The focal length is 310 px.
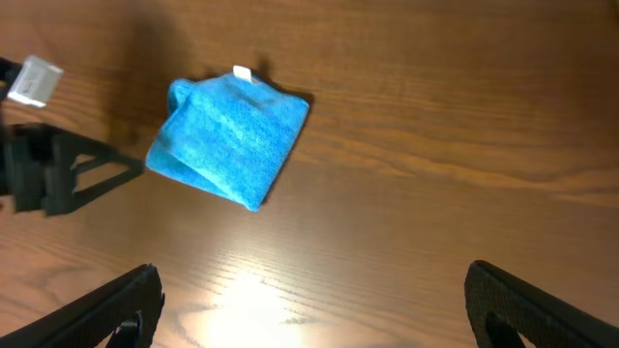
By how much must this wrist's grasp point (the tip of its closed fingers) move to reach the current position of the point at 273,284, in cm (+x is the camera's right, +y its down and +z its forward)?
(-3.9, 9.8, 27.6)

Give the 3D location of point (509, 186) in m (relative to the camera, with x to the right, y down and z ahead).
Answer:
(0.217, 0.015, 0.334)

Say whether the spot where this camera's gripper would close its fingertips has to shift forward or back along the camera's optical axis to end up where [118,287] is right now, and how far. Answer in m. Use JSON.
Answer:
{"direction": "back", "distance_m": 0.018}

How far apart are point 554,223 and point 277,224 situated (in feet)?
0.98

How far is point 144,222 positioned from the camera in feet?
1.33

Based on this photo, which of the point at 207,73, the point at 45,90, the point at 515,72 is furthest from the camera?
the point at 207,73

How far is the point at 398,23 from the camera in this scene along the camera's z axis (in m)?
0.36

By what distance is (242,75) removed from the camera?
14.30 inches

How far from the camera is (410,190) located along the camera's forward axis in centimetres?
35.1

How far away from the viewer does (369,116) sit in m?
0.36

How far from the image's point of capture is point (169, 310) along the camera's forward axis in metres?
0.39

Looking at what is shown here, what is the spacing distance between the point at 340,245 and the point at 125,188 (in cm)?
29.1

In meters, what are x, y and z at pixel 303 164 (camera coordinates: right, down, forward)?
(-0.004, -0.009, 0.374)

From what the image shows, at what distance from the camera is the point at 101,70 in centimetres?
43.0

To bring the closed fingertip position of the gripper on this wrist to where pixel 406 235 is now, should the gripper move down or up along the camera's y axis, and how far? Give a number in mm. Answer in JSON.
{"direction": "down", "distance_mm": 35}

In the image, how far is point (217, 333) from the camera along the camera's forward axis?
380 millimetres

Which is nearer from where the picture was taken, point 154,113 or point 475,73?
point 475,73

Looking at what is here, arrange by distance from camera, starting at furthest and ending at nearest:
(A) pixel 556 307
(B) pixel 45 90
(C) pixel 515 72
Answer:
(C) pixel 515 72
(B) pixel 45 90
(A) pixel 556 307

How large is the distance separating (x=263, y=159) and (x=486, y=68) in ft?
0.88

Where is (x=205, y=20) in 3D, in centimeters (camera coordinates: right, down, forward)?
(-13.2, -19.8, 40.7)

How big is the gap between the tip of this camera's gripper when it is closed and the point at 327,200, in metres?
0.27

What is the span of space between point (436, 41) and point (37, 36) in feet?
1.80

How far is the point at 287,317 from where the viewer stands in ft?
1.20

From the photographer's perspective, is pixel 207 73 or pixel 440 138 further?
pixel 207 73

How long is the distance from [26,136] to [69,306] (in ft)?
0.95

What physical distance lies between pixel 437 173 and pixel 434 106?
0.247 ft

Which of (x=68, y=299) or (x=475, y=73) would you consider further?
(x=68, y=299)
